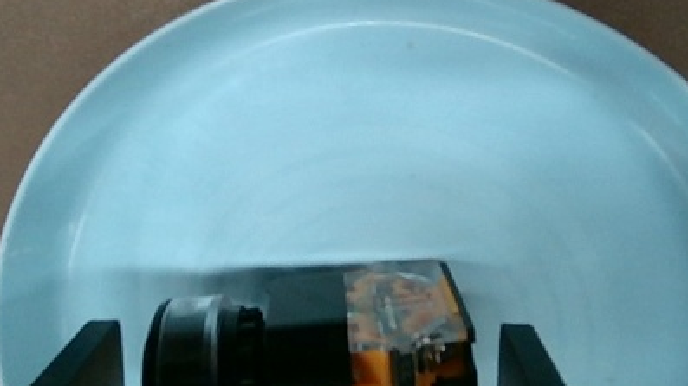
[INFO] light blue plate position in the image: (x=484, y=120)
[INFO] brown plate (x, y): brown plate not visible
